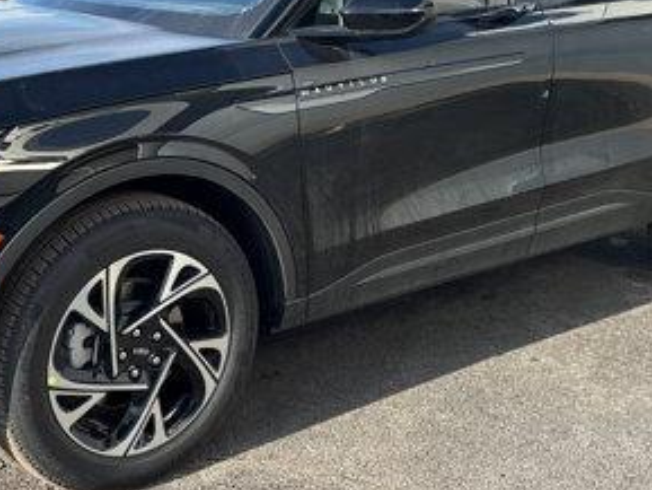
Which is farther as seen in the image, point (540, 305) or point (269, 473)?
point (540, 305)

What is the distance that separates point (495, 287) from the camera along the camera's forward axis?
193 inches

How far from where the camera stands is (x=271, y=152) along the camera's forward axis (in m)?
3.23

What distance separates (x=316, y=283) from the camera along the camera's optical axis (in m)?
3.48

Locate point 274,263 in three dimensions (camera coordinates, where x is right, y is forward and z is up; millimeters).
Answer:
(-157, 3362, -53)

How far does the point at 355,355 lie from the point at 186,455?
101 centimetres

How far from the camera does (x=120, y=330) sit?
3035 millimetres

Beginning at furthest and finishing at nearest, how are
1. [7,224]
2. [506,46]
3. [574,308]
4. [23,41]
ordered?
1. [574,308]
2. [506,46]
3. [23,41]
4. [7,224]

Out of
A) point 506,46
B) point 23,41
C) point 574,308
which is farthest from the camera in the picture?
point 574,308

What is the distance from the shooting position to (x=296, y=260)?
11.1ft

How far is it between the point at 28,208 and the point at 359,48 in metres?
1.22

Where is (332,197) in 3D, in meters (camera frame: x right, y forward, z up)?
(0.02, 3.41, 0.15)

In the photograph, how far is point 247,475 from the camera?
331 cm

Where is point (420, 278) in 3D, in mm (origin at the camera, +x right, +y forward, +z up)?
(318, 3806, -111)

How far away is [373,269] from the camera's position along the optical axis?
3.63 metres

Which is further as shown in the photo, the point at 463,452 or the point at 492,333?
the point at 492,333

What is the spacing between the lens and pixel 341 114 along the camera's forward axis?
338 cm

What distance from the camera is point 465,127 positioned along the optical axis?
12.3 ft

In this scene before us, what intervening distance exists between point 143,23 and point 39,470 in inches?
56.6

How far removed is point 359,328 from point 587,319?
0.94 m

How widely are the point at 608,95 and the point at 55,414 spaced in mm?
2463

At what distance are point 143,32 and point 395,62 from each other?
2.65ft
